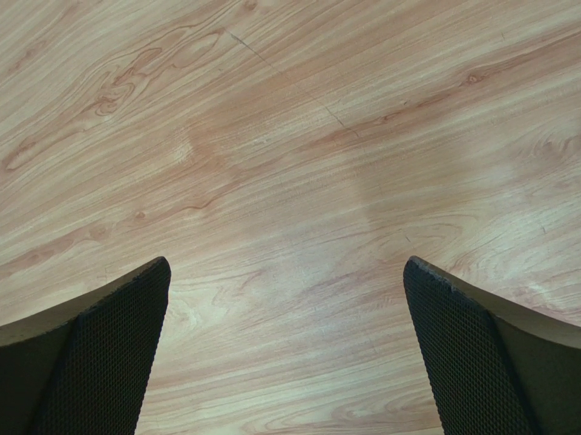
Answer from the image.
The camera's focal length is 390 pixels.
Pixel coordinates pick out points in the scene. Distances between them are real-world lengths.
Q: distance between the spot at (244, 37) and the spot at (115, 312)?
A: 23.4 cm.
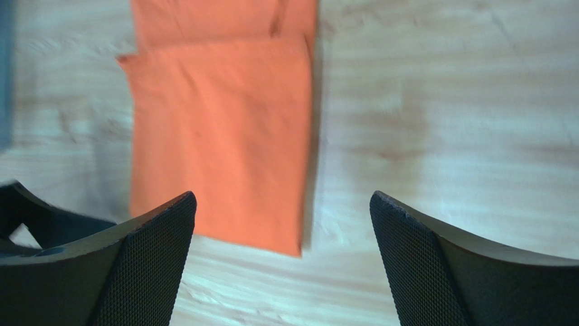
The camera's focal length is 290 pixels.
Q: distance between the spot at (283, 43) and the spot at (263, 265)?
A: 22.3 cm.
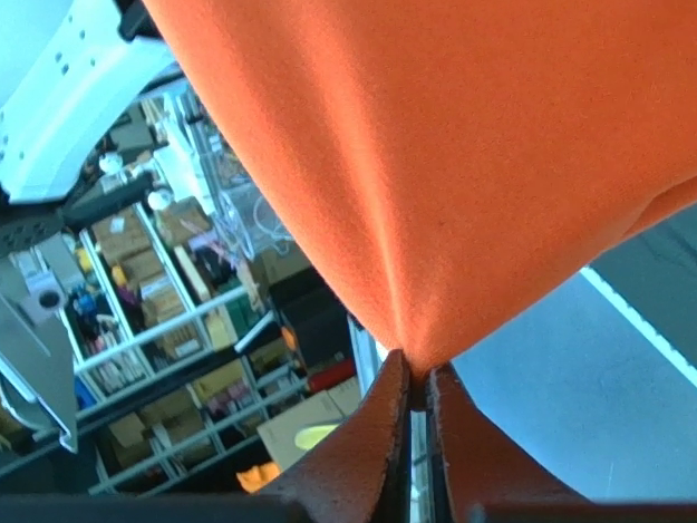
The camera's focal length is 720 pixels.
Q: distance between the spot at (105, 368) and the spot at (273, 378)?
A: 94.6 cm.
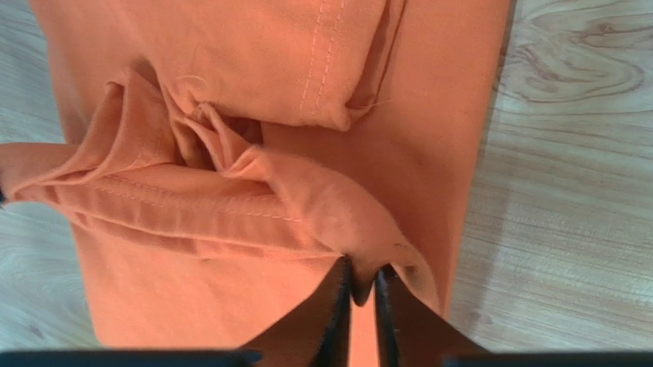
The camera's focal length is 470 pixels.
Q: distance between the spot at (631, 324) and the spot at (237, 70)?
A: 16.8 cm.
